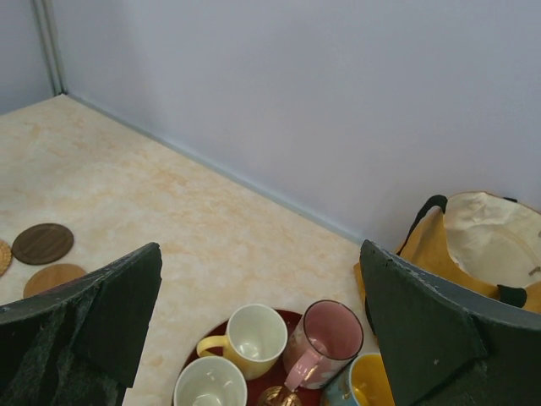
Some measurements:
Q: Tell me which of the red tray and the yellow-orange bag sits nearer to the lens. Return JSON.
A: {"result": "red tray"}
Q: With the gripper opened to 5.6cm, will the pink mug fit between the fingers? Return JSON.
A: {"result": false}
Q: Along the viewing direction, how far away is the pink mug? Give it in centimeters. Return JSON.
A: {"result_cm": 51.2}
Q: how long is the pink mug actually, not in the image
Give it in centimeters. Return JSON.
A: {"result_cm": 13.4}
